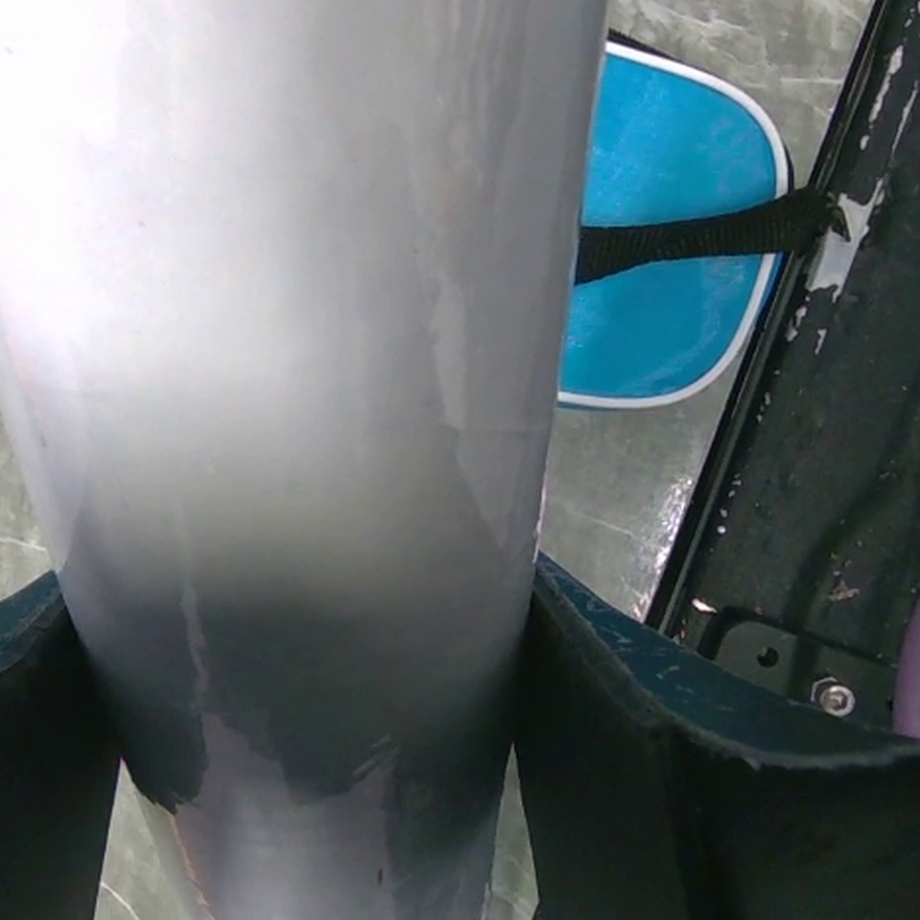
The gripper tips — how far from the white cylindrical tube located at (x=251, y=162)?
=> 0.100 m.
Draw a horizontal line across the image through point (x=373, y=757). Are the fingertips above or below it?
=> Above.
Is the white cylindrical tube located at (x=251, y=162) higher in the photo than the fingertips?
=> Yes.
